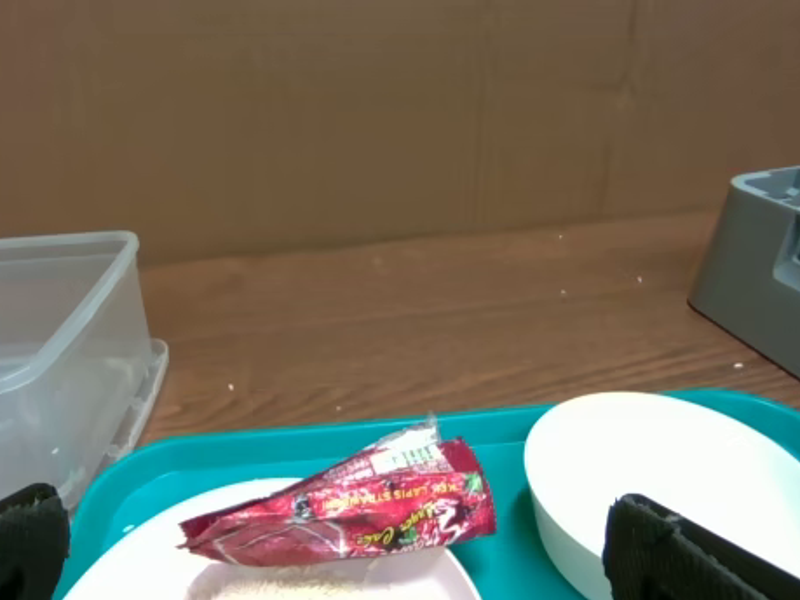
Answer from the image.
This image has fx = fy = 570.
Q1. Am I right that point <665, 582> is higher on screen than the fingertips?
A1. no

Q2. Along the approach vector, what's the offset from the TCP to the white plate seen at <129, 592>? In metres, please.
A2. 0.107 m

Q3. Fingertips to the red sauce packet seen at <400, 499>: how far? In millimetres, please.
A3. 163 mm

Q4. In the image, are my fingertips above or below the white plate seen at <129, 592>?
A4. above

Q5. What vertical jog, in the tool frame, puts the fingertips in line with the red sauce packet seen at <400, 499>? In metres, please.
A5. down 0.110 m

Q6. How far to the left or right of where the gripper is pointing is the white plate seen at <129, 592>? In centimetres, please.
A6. left 9.6 cm

